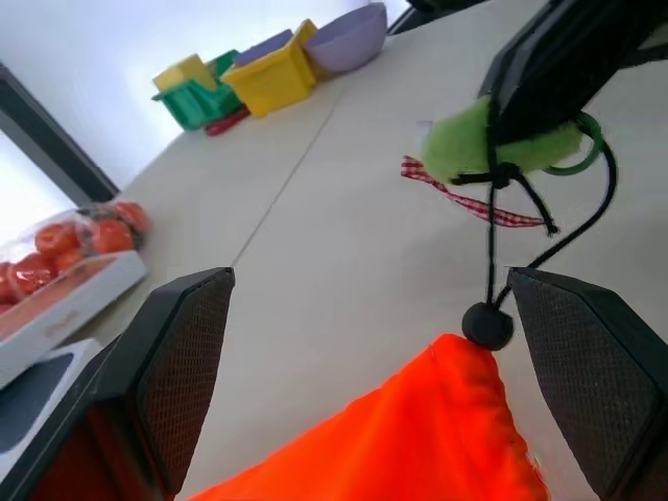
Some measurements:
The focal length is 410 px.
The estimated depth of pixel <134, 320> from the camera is 7 centimetres.
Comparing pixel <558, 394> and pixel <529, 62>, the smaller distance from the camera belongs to pixel <558, 394>.
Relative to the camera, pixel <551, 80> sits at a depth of 12 centimetres.
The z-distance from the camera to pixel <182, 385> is 7 centimetres.
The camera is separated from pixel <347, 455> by 15 centimetres.
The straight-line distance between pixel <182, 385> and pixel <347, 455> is 10 centimetres.
